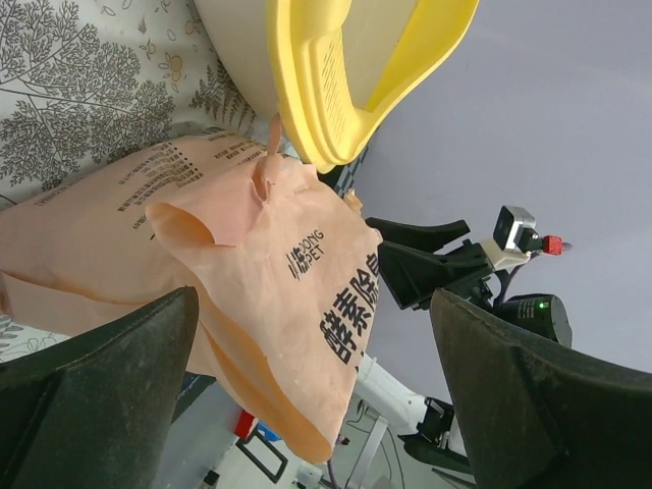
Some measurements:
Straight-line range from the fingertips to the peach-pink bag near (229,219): 43 millimeters.
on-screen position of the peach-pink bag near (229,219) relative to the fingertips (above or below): Above.
